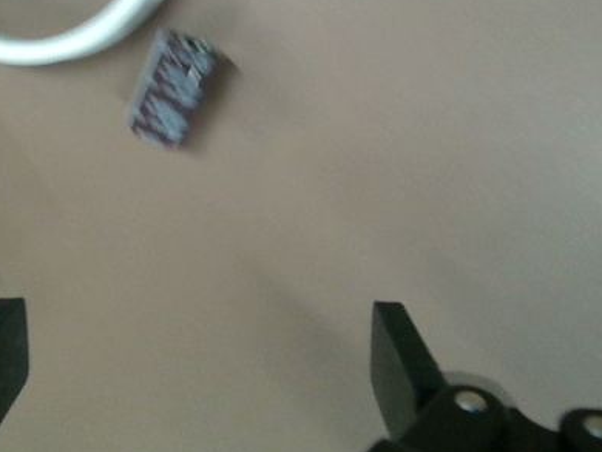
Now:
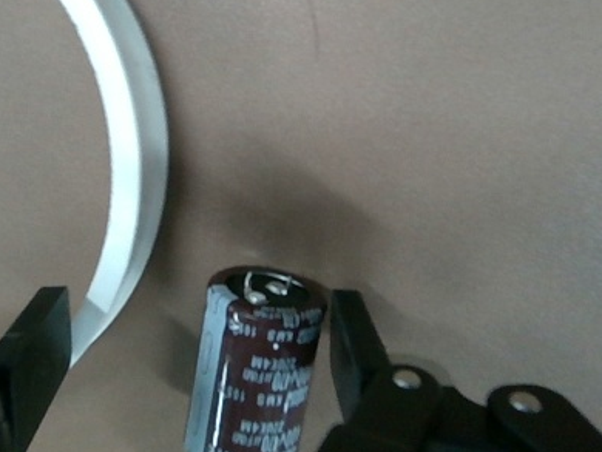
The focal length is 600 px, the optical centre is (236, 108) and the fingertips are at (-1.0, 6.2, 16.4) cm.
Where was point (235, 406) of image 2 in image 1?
[151, 89]
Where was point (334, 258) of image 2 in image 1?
[236, 39]
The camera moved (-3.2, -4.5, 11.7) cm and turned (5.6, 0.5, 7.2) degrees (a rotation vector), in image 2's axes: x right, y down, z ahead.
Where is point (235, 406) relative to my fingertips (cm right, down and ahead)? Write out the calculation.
Match in image 1: (151, 89)
Lens distortion: small
With the camera's turn undone = (151, 89) rotated by (-5.6, -0.5, -7.2) degrees = (147, 159)
Disparity in y = 159 - 406 = -247 px
Pixels from centre = 159 - 108 = 51 px
Depth = (focal length × move down - pixels from centre × move ahead) / disparity = (600 × (-4.5) - 51 × 11.7) / (-247) = (-2700 - 596.7) / (-247) = -3296.7 / (-247) = 13.3 cm
Right of the camera = (x - centre x) × depth / focal length = (235 - 236) × 13.3 / 600 = 0.0 cm
Down from the camera = (y - centre y) × depth / focal length = (406 - 108) × 13.3 / 600 = 6.6 cm
Offset = (right, down, depth) - fingertips = (0.0, 6.6, 13.3) - (-1.0, 6.2, 16.4) = (1.0, 0.4, -3.1) cm
Between the fingers? maybe
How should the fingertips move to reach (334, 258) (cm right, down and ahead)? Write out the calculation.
Match in image 1: (236, 39)
Lens distortion: small
With the camera's turn undone = (236, 39) rotated by (-5.6, -0.5, -7.2) degrees = (226, 99)
Disparity in y = 99 - 258 = -159 px
Pixels from centre = 99 - 108 = -9 px
Depth = (focal length × move down - pixels from centre × move ahead) / disparity = (600 × (-4.5) - (-9) × 11.7) / (-159) = (-2700 - (-105.3)) / (-159) = -2594.7 / (-159) = 16.3 cm
Right of the camera = (x - centre x) × depth / focal length = (334 - 236) × 16.3 / 600 = 2.7 cm
Down from the camera = (y - centre y) × depth / focal length = (258 - 108) × 16.3 / 600 = 4.1 cm
Offset = (right, down, depth) - fingertips = (2.7, 4.1, 16.3) - (-1.0, 6.2, 16.4) = (3.7, -2.1, -0.1) cm
Between the fingers? no
